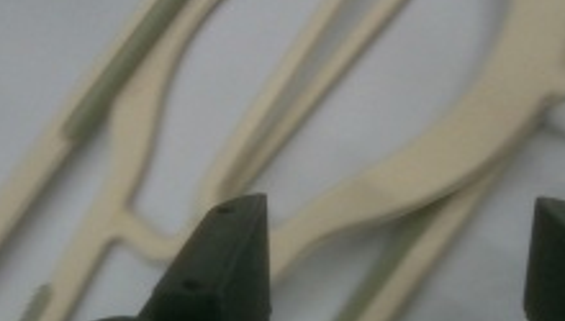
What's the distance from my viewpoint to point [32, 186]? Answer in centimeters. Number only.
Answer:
18.5
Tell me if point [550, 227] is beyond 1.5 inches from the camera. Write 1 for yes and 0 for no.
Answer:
1
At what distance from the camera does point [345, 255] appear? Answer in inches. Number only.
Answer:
6.1
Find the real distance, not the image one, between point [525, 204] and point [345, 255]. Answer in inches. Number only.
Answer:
2.1
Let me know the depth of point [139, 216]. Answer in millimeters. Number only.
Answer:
172
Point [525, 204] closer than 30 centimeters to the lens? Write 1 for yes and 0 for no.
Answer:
1
